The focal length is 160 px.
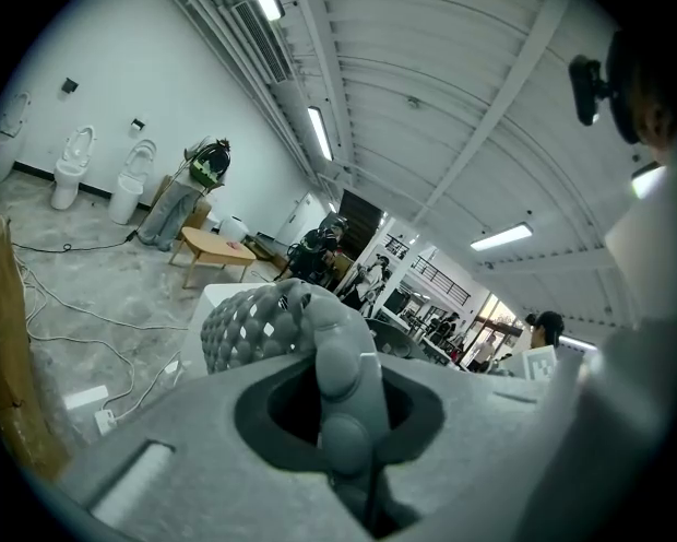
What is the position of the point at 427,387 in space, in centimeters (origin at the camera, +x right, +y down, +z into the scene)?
(3.7, 4.8, 5.6)

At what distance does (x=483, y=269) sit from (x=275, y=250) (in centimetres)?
481.3

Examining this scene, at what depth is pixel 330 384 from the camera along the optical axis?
2.81 inches

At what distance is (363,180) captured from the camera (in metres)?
3.400

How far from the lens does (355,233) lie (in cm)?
425.8

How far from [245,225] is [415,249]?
3.639 meters

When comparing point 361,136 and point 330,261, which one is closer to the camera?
point 361,136

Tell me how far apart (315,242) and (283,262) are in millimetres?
1355

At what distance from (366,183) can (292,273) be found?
2.533 metres

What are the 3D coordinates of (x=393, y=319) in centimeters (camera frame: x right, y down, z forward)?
(114.0, 100.5, 325.0)

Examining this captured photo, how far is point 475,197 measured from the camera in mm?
1720

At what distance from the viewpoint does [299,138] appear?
9.415 feet

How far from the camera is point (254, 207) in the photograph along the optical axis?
3.340 metres

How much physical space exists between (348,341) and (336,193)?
498.6cm

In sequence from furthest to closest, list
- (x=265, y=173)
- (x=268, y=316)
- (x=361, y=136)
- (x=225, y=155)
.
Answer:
1. (x=265, y=173)
2. (x=361, y=136)
3. (x=225, y=155)
4. (x=268, y=316)

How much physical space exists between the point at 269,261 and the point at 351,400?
3950mm

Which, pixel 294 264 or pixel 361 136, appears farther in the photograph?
pixel 294 264

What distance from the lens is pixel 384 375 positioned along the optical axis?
7.2 centimetres

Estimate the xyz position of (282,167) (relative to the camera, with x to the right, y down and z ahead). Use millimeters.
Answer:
(-1245, -2308, 3215)

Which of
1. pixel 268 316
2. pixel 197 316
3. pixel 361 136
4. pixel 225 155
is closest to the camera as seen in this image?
pixel 268 316

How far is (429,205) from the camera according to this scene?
2.449 m

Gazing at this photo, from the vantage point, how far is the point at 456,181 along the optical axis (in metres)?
1.742

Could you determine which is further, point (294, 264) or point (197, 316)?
point (294, 264)
